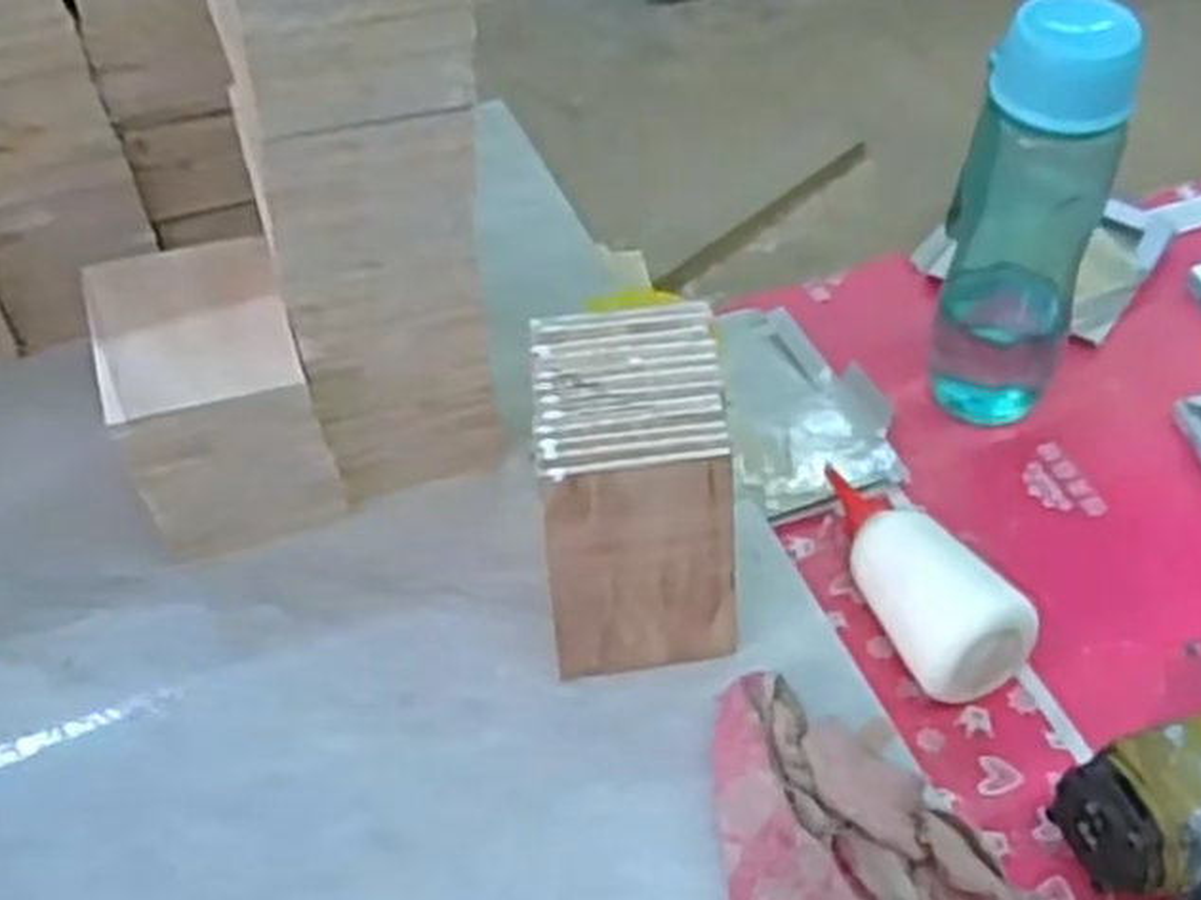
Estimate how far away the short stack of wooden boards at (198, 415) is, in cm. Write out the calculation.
Opposite edges: (157, 252), (252, 545)
Real span ≈ 15.5 cm
Apparent span = sqrt((252 - 157)^2 + (545 - 252)^2) = 308 px
Focal length ≈ 1280 px
Distance = focal length * real span / apparent span = 1280 * 15.5 / 308 = 64.4 cm
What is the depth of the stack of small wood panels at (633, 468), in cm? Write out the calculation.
Opposite edges: (616, 309), (657, 666)
Real span ≈ 17.4 cm
Apparent span = sqrt((657 - 616)^2 + (666 - 309)^2) = 359 px
Distance = focal length * real span / apparent span = 1280 * 17.4 / 359 = 62.0 cm
